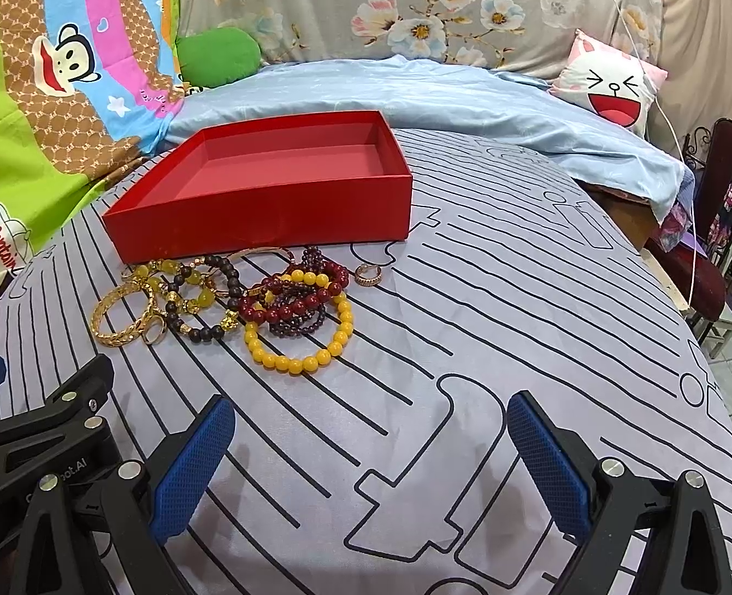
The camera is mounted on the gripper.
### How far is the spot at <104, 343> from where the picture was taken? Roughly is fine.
18cm.

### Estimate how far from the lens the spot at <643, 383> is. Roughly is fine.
14cm.

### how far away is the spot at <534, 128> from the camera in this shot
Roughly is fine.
52cm.

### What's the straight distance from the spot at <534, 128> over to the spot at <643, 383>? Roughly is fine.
55cm.

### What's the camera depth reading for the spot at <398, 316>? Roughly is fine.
19cm.

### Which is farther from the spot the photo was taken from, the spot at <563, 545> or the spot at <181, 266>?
The spot at <181, 266>.

